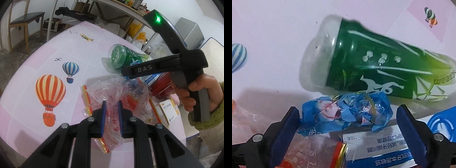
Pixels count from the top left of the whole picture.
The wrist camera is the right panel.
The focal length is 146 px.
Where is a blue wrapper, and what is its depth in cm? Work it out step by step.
Position in the image: (346, 113)
Edge pixels: (343, 94), (345, 128)
Size in the image = √((345 − 343)² + (128 − 94)²) = 34 px
True size ≈ 2.6 cm
Depth = focal length × true size / size in the image = 146 × 2.6 / 34 = 11.2 cm
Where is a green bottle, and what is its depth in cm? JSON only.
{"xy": [379, 65], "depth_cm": 12.2}
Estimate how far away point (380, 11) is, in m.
0.225
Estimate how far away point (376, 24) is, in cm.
21.4
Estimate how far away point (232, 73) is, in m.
0.146
